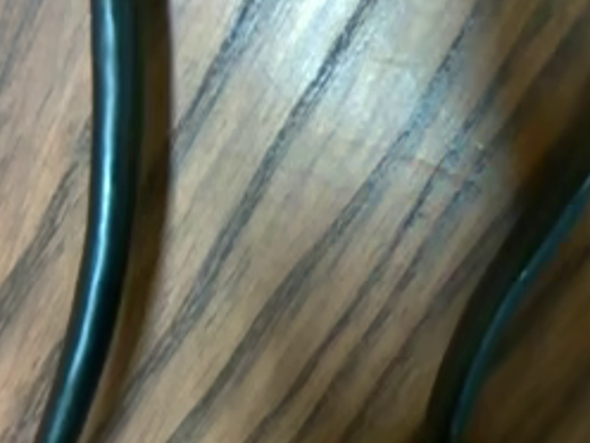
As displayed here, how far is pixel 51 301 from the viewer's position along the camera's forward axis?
4.04 inches

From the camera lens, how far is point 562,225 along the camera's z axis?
7.9 cm

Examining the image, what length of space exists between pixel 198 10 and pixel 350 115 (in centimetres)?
1.9

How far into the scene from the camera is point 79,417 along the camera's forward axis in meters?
0.103

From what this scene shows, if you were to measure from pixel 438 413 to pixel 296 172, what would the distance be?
0.033 metres

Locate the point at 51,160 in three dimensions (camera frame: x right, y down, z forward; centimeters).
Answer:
(-2.8, -0.7, 9.7)

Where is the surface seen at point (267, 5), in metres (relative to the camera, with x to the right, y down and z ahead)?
(-0.002, -0.022, 0.083)

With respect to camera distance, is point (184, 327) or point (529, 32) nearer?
point (529, 32)

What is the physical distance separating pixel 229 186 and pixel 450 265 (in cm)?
2.6

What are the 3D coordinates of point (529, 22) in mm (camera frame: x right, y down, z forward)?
(23, -20, 74)

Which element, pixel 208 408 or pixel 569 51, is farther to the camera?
pixel 208 408

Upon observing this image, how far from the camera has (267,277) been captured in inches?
3.62

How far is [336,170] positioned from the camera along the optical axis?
0.085m

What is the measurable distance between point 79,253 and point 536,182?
2.18 inches

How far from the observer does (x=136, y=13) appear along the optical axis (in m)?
0.087

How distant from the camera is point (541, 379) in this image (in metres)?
0.085

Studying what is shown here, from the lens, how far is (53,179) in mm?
97

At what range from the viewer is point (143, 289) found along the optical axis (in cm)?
9.8

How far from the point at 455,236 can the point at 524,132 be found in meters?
0.014
